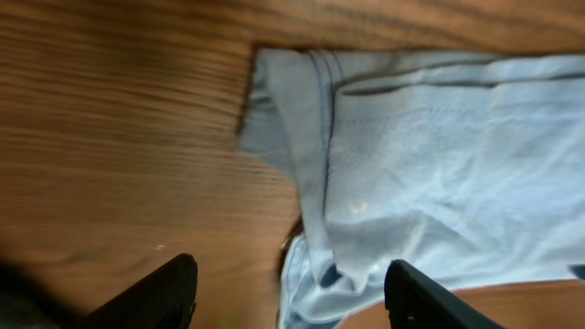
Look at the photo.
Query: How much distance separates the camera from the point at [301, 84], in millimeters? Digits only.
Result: 117
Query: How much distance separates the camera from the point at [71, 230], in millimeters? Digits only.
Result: 160
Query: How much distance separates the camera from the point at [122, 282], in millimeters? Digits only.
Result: 192
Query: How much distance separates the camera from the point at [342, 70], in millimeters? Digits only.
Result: 118
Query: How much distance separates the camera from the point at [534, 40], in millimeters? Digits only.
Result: 118
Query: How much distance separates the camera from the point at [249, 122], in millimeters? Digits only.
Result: 129
